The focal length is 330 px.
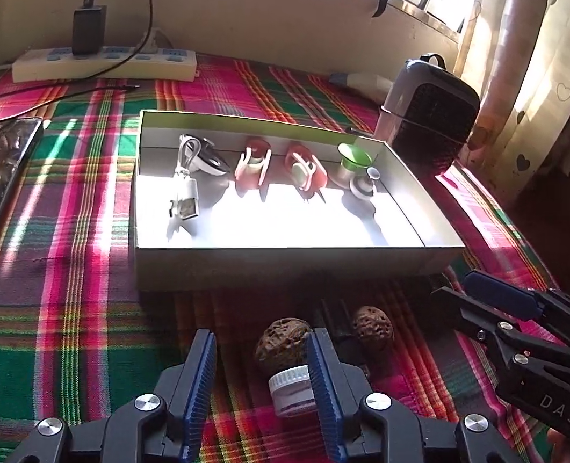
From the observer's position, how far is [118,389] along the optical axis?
0.126 metres

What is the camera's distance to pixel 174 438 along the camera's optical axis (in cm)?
6.5

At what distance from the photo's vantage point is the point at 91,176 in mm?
215

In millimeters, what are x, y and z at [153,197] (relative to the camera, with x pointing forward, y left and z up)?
(214, 89, 24)

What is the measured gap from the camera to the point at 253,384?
0.152m

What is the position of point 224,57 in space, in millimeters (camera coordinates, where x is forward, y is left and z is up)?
(506, 97, 300)

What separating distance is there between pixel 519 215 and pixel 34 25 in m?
1.303

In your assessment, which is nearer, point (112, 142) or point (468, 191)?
point (112, 142)

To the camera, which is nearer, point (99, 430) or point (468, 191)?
point (99, 430)

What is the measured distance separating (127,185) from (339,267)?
160 mm

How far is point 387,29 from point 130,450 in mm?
717

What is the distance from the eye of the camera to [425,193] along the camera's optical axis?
284 mm

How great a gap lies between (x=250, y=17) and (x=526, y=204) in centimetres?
95.0

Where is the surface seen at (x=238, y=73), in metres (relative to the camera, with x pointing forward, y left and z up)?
(0.468, 0.068, 0.245)

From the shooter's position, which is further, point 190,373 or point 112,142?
point 112,142

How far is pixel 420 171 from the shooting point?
389mm

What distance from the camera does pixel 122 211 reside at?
20.2cm

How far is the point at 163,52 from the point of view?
1.277ft

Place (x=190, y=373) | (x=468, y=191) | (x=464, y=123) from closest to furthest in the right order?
(x=190, y=373) → (x=464, y=123) → (x=468, y=191)

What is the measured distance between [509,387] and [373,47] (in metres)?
0.649

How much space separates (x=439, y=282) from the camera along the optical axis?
10.11 inches

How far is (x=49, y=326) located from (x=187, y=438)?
11.7cm

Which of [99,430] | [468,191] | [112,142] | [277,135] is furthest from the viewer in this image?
[468,191]
